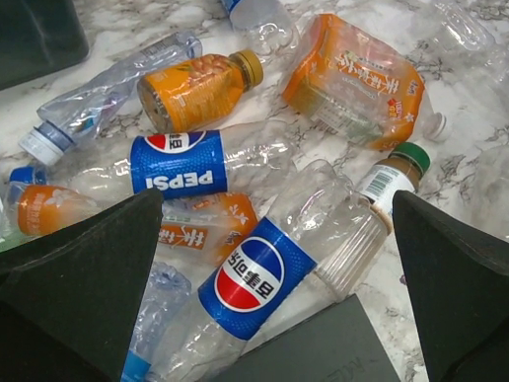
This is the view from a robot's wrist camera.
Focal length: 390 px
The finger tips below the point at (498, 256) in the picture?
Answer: no
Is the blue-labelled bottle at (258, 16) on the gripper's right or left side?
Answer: left
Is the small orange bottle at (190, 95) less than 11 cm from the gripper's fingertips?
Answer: no
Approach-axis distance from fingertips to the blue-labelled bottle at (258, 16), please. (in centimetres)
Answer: about 28.2 cm
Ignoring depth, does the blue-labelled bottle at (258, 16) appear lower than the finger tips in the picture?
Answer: no
